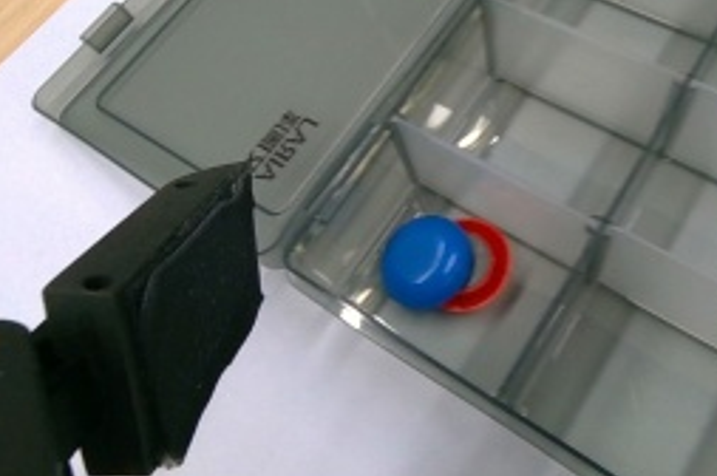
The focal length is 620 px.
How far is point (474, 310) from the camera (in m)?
0.183
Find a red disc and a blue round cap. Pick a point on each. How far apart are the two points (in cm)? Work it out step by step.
Red disc: at (480, 293), depth: about 18.0 cm
Blue round cap: at (429, 250), depth: about 17.6 cm
Offset across the image: about 1.9 cm
Depth offset = 18.0 - 17.6 = 0.4 cm
Distance = sqrt(offset across the image^2 + depth offset^2) = sqrt(1.9^2 + 0.4^2) = 1.9 cm
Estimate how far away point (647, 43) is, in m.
0.217
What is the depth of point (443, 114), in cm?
21.4
